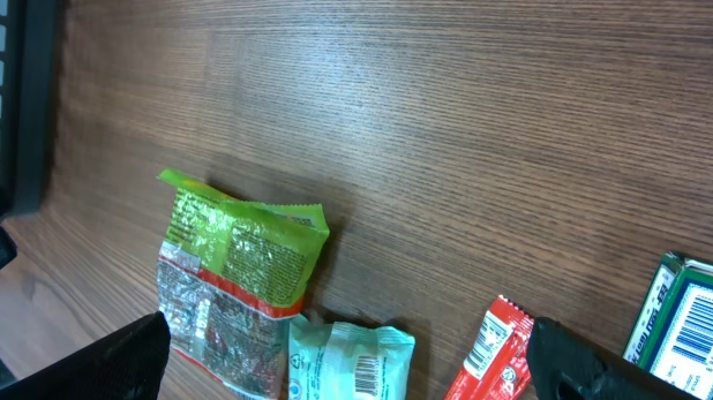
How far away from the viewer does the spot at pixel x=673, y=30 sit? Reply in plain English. Relative to the camera, the spot at pixel x=673, y=30 sits at a depth of 15.8 centimetres.
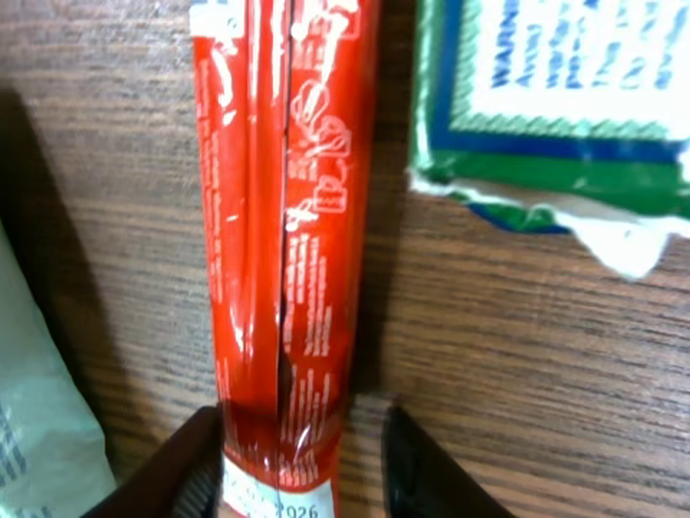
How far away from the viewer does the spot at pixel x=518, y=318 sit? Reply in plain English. Relative to the camera, the spot at pixel x=518, y=318 sits at a depth of 8.0 centimetres.
